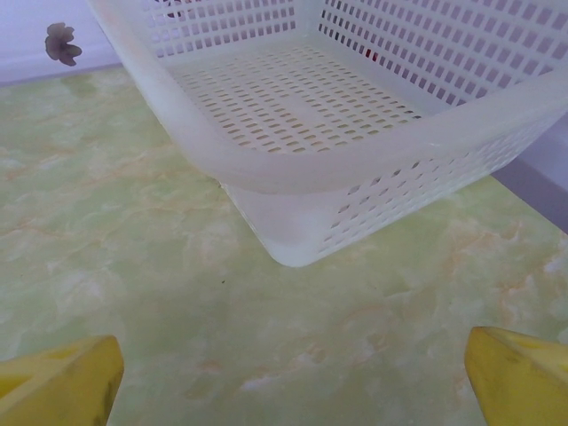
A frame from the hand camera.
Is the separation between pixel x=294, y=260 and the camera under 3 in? no
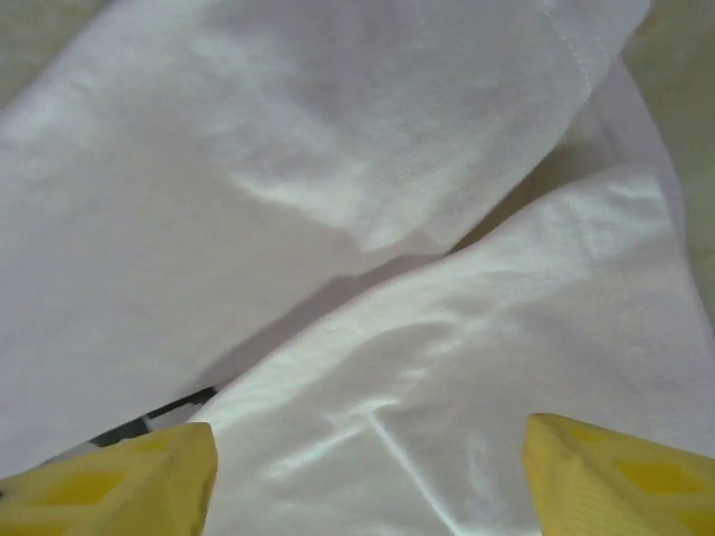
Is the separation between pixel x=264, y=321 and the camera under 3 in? no
